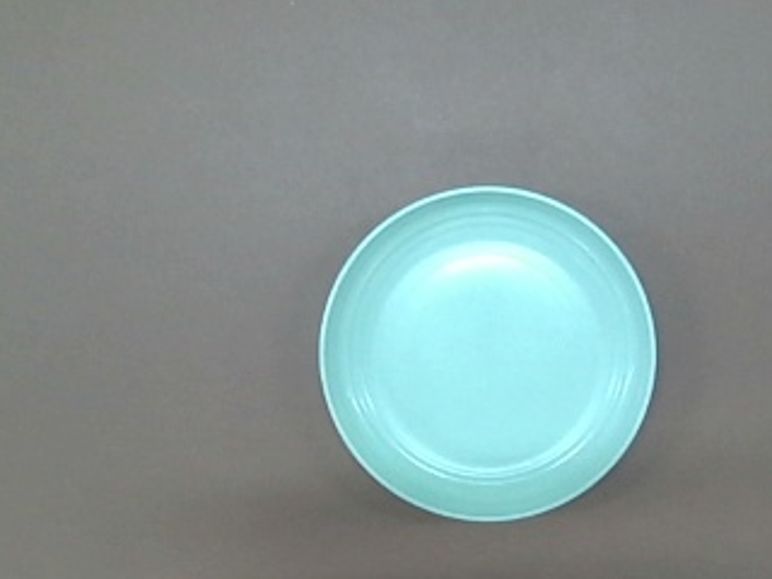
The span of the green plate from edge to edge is 19.6 centimeters.
